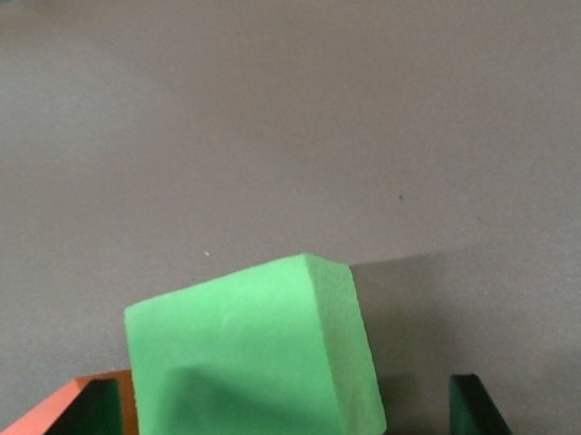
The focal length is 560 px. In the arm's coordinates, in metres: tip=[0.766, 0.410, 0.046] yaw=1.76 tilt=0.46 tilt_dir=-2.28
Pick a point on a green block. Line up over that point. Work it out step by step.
Green block: at (257, 395)
Going straight down, the gripper lands at: (286, 385)
Offset right in the image: about -0.003 m
Offset up in the image: about -0.001 m
Image right, in the arm's axes = (cos(yaw), sin(yaw)) = (cos(1.76), sin(1.76)) = (-0.188, 0.982)
Image up, in the arm's axes = (-sin(yaw), cos(yaw)) = (-0.982, -0.188)
Move = offset right * image right + offset up * image up = -0.003 * (-0.188, 0.982) + (-0.001) * (-0.982, -0.188) = (0.002, -0.003) m
New position = tip + move = (0.766, 0.410) + (0.002, -0.003) = (0.768, 0.407) m
Distance to move = sqrt(0.002^2 + (-0.003)^2) = 0.004 m
Lined up to begin with (within 0.02 m)? 0.004 < 0.02, so yes
